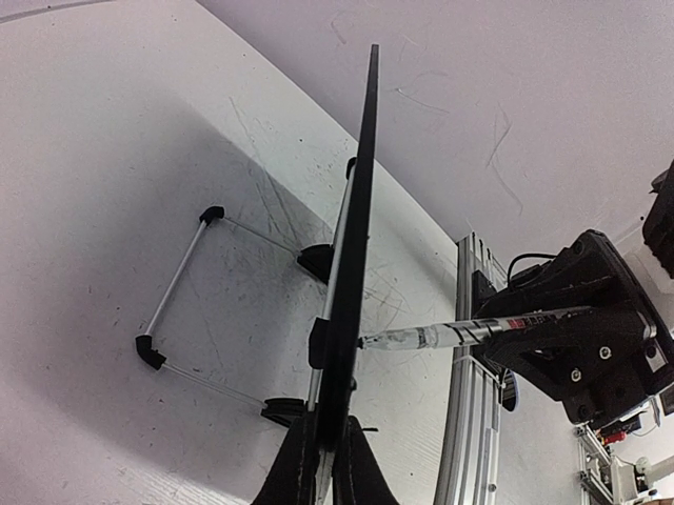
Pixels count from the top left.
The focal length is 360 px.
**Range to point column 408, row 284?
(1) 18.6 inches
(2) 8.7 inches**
1

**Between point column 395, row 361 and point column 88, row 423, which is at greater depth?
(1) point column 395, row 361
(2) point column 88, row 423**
1

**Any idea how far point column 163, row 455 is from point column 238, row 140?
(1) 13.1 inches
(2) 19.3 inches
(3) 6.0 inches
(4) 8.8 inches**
1

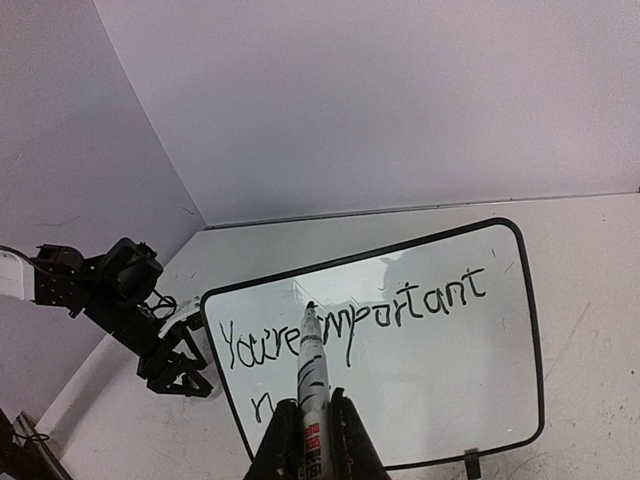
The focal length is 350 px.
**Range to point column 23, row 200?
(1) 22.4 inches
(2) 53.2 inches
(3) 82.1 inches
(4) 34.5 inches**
1

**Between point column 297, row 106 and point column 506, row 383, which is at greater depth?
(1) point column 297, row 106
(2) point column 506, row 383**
1

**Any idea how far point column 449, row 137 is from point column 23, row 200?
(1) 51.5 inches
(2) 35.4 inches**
2

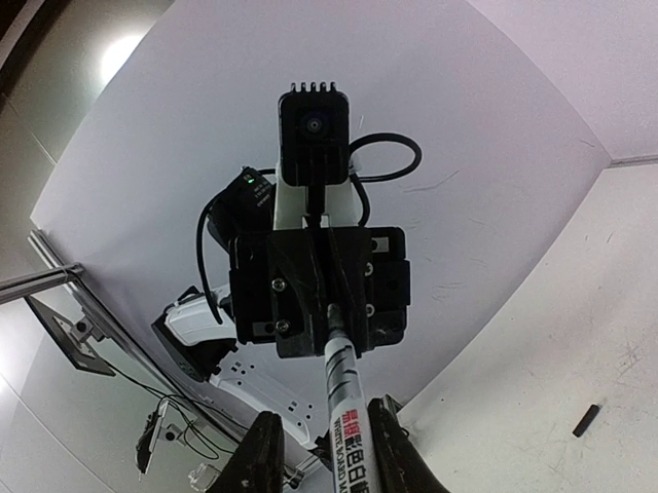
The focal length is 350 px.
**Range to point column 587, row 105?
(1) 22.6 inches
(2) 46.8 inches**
1

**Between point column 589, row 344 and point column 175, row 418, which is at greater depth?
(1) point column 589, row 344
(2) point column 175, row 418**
2

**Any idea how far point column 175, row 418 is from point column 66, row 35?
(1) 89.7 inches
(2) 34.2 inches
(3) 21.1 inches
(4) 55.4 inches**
4

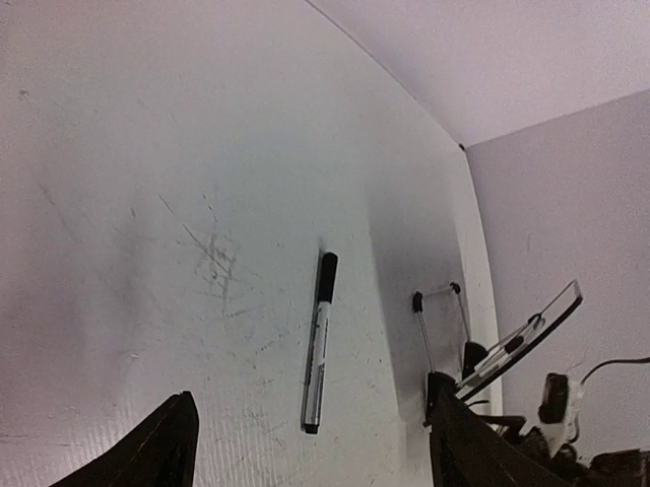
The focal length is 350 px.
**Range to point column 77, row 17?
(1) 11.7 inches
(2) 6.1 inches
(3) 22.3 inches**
2

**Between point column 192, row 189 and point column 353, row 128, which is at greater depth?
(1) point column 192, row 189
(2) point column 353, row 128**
2

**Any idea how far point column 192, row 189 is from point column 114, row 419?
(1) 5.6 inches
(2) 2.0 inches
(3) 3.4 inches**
1

